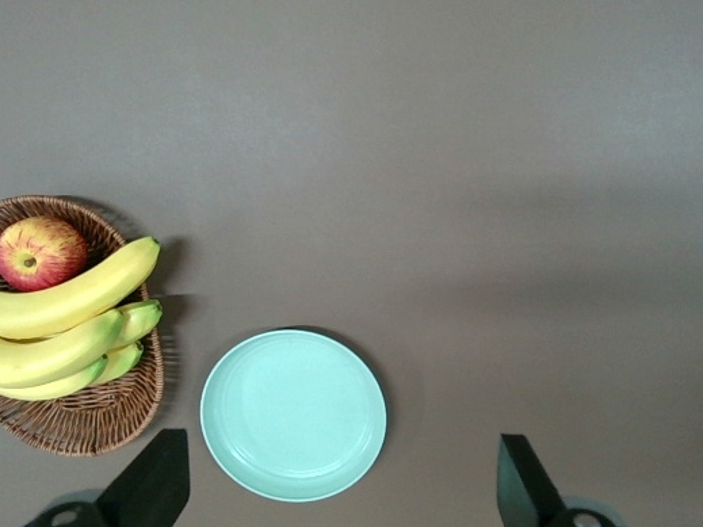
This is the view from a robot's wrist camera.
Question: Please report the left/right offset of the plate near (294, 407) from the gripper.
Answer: 82 mm to the left

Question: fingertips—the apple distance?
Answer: 441 mm

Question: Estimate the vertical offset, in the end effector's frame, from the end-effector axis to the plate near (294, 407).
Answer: 130 mm down

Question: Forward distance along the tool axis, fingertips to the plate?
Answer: 404 mm

